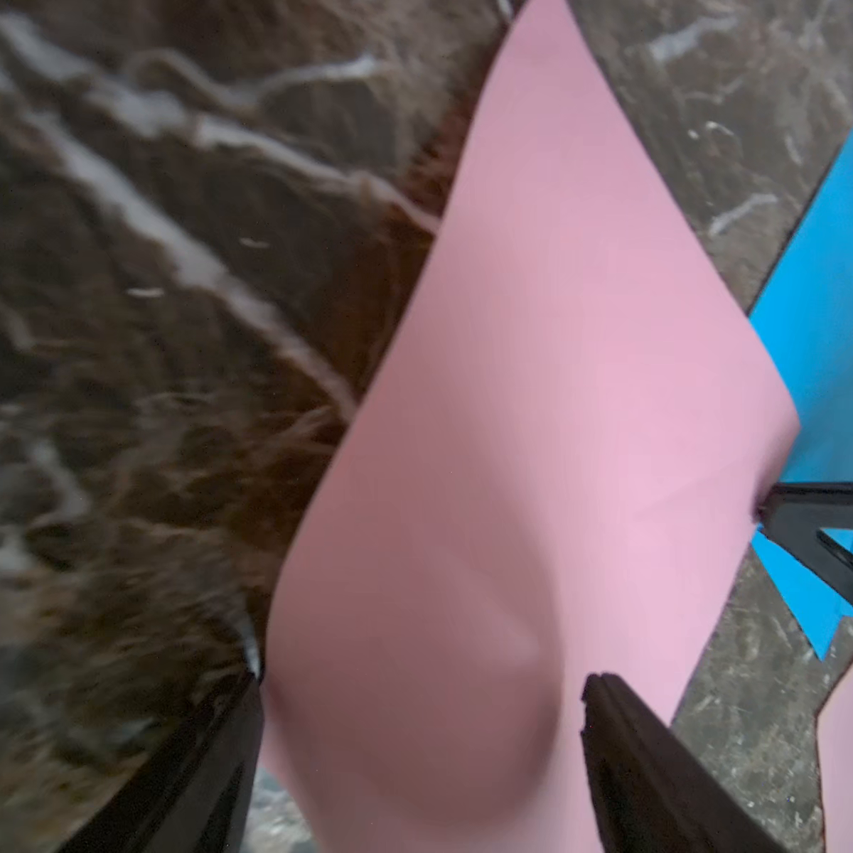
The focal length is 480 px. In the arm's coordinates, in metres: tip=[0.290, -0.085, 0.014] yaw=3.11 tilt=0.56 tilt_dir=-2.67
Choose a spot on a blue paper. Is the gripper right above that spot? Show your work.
Blue paper: pixel (833, 318)
Going straight down, the gripper lands at: (398, 669)
Error right in the picture ≈ 0.173 m
Error up in the picture ≈ 0.069 m
Picture right, in the arm's axes = (cos(yaw), sin(yaw)) = (cos(3.11), sin(3.11)) = (-1.000, 0.032)
Picture up, in the arm's axes = (-sin(yaw), cos(yaw)) = (-0.032, -1.000)
Move = error right × picture right + error up × picture up = 0.173 × (-1.000, 0.032) + 0.069 × (-0.032, -1.000) = (-0.175, -0.063) m
Target = tip + move = (0.290, -0.085) + (-0.175, -0.063) = (0.115, -0.148) m
Distance to move = √((-0.175)² + (-0.063)²) = 0.186 m
Lined up (within 0.02 m)? 0.186 ≥ 0.02, so no
